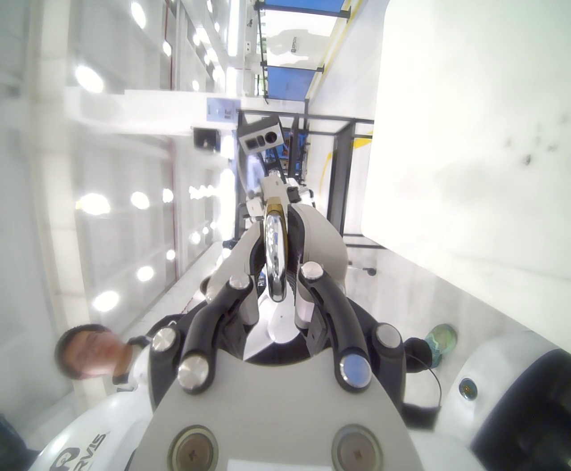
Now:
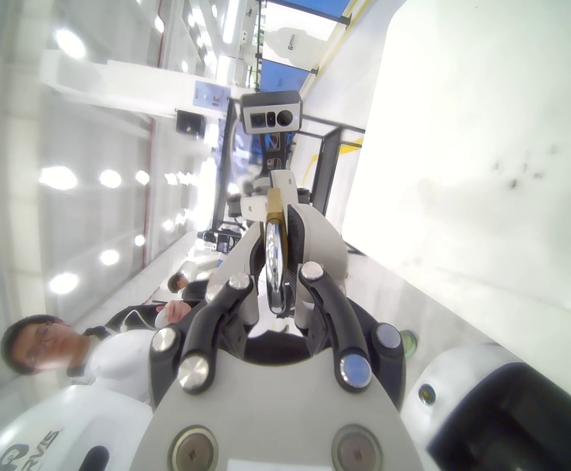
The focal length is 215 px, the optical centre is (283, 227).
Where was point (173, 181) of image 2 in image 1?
[196, 195]
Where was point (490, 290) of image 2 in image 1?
[515, 273]
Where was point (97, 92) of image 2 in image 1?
[118, 121]
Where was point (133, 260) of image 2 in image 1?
[167, 274]
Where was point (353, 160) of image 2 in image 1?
[367, 153]
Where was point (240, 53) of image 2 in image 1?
[246, 64]
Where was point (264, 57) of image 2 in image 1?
[269, 64]
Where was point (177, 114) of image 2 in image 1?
[193, 132]
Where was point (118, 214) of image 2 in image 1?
[149, 232]
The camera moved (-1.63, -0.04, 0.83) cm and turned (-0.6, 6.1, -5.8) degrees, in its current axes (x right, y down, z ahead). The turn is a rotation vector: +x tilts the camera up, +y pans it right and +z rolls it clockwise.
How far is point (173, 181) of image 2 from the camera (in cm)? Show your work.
Match in image 1: (196, 195)
Lens distortion: small
Corrected for the turn = (196, 195) rotated by (0.6, -6.1, 5.8) degrees = (172, 181)
Shift in x = 172 - 173 = -1 px, too small to triangulate
Estimated depth ≈ 507.1 cm
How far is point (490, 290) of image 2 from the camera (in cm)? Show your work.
Match in image 1: (515, 273)
Lens distortion: too large to triangulate
Estimated depth ≈ 23.0 cm
